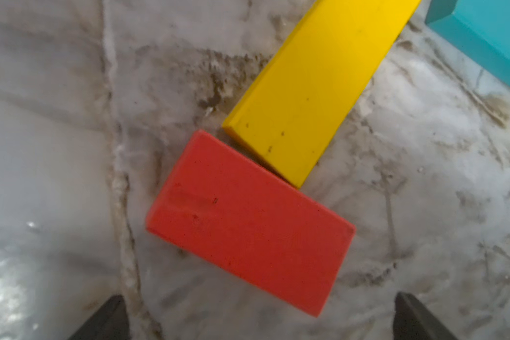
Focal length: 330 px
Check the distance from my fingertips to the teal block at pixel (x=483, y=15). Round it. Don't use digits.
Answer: Thirteen centimetres
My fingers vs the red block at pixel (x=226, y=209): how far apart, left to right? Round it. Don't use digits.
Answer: Left by one centimetre
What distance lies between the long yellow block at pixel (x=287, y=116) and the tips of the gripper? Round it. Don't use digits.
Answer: Five centimetres
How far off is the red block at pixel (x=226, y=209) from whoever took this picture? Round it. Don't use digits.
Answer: Nine centimetres
